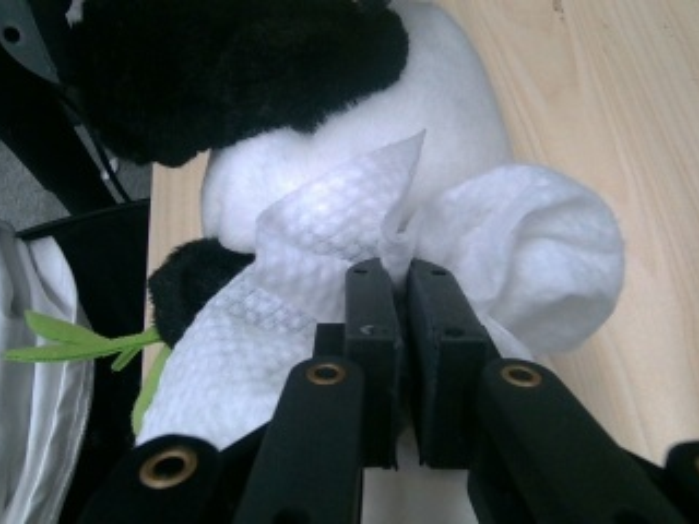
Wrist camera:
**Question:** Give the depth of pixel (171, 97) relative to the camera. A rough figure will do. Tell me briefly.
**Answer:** Relative to the camera, pixel (171, 97) sits at a depth of 13 cm.

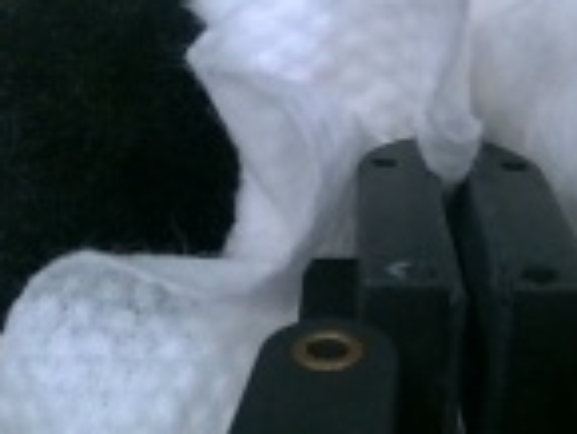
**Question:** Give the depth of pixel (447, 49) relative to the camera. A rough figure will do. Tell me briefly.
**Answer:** Relative to the camera, pixel (447, 49) sits at a depth of 11 cm.

